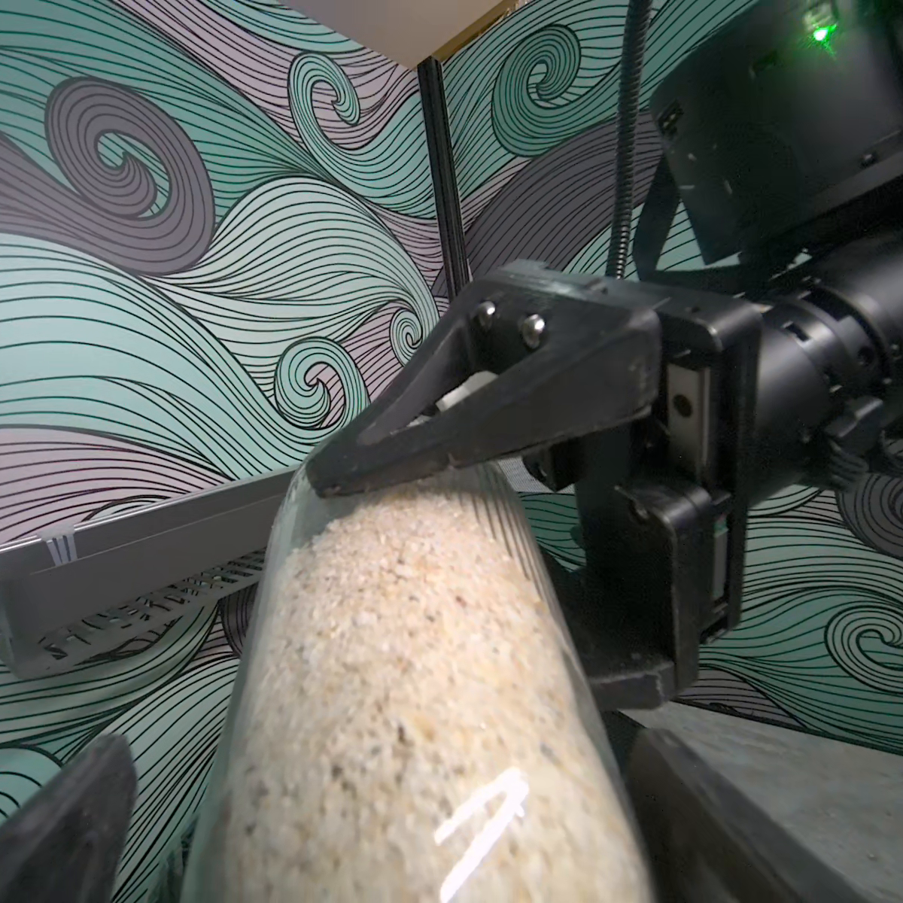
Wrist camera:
gap fingertips the jar: 2.6 cm
